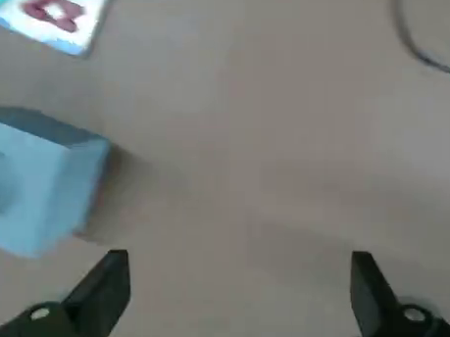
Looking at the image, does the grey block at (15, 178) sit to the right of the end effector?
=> No.
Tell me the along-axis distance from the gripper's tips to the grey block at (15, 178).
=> Roughly 127 millimetres ahead of the tips.
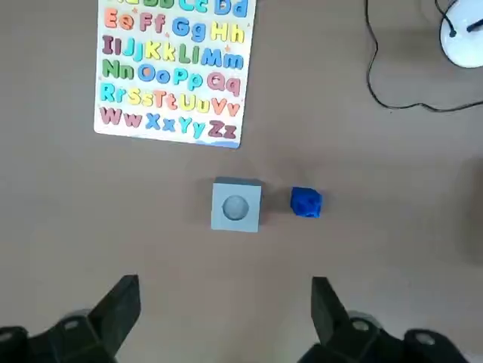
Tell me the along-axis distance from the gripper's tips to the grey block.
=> Roughly 405 millimetres ahead of the tips.
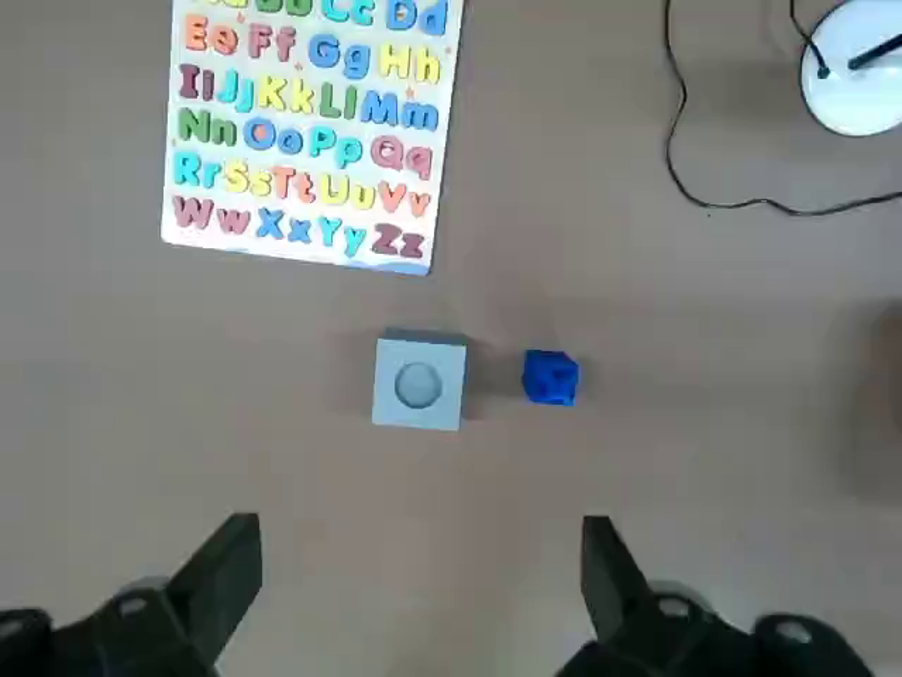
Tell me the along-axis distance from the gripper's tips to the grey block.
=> Roughly 411 millimetres ahead of the tips.
